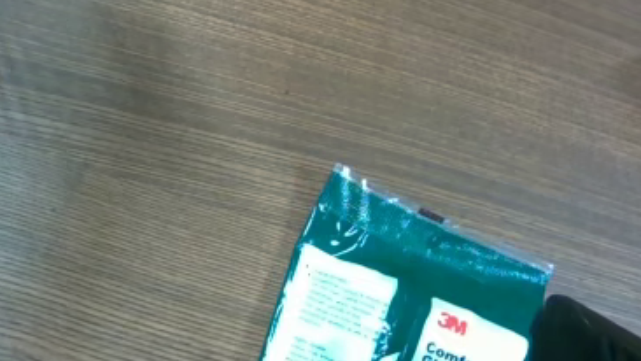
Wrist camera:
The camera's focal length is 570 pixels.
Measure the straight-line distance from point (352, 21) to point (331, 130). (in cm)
About 7.3 cm apart.
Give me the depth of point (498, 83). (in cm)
Depth: 37.2 cm.
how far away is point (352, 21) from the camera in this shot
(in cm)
The camera is 35.0 cm from point (352, 21).
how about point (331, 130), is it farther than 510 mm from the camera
no
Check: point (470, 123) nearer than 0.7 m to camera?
yes
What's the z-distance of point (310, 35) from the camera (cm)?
33.9 cm from the camera.
